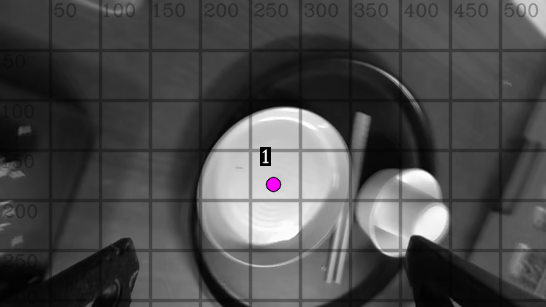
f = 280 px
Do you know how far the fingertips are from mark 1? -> Approx. 23.2 cm
